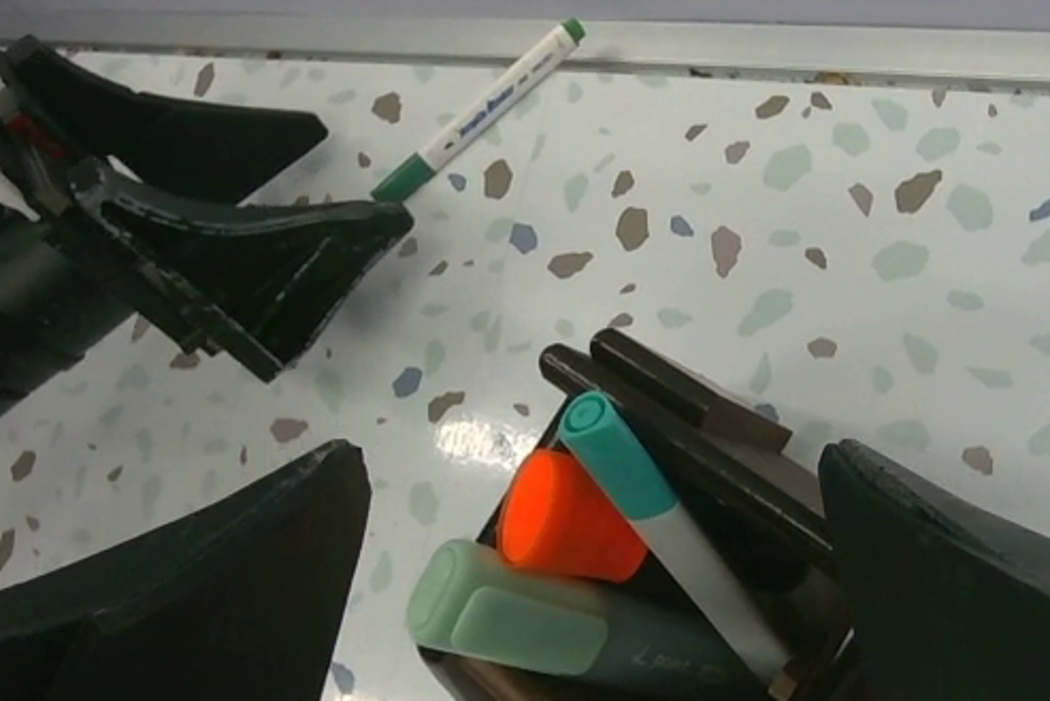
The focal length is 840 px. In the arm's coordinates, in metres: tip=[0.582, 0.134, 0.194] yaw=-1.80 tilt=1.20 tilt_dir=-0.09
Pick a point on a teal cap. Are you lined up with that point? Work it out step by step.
Teal cap: at (597, 435)
Where the gripper would land if lowered vertically: (625, 475)
Gap right in the picture ≈ -0.004 m
Gap up in the picture ≈ 0.006 m
Picture right, in the arm's axes = (cos(yaw), sin(yaw)) = (cos(-1.80), sin(-1.80)) = (-0.227, -0.974)
Picture up, in the arm's axes = (-sin(yaw), cos(yaw)) = (0.974, -0.227)
Move = gap right × picture right + gap up × picture up = -0.004 × (-0.227, -0.974) + 0.006 × (0.974, -0.227) = (0.007, 0.003) m
Goal = tip + move = (0.582, 0.134) + (0.007, 0.003) = (0.589, 0.137) m
Distance to move = √(0.007² + 0.003²) = 0.008 m
Lined up (within 0.02 m)? 0.008 < 0.02, so yes
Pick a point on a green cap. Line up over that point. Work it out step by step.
Green cap: at (484, 610)
Where the gripper would land if lowered vertically: (625, 475)
Gap right in the picture ≈ -0.031 m
Gap up in the picture ≈ -0.026 m
Picture right, in the arm's axes = (cos(yaw), sin(yaw)) = (cos(-1.80), sin(-1.80)) = (-0.227, -0.974)
Picture up, in the arm's axes = (-sin(yaw), cos(yaw)) = (0.974, -0.227)
Move = gap right × picture right + gap up × picture up = -0.031 × (-0.227, -0.974) + (-0.026) × (0.974, -0.227) = (-0.018, 0.036) m
Goal = tip + move = (0.582, 0.134) + (-0.018, 0.036) = (0.564, 0.170) m
Distance to move = √((-0.018)² + 0.036²) = 0.040 m
Lined up already (within 0.02 m)? 0.040 ≥ 0.02, so no
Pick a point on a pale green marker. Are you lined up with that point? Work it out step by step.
Pale green marker: at (550, 52)
Where the gripper would land if lowered vertically: (625, 475)
Gap right in the picture ≈ -0.080 m
Gap up in the picture ≈ 0.219 m
Picture right, in the arm's axes = (cos(yaw), sin(yaw)) = (cos(-1.80), sin(-1.80)) = (-0.227, -0.974)
Picture up, in the arm's axes = (-sin(yaw), cos(yaw)) = (0.974, -0.227)
Move = gap right × picture right + gap up × picture up = -0.080 × (-0.227, -0.974) + 0.219 × (0.974, -0.227) = (0.231, 0.028) m
Goal = tip + move = (0.582, 0.134) + (0.231, 0.028) = (0.813, 0.162) m
Distance to move = √(0.231² + 0.028²) = 0.233 m
Lined up (within 0.02 m)? 0.233 ≥ 0.02, so no
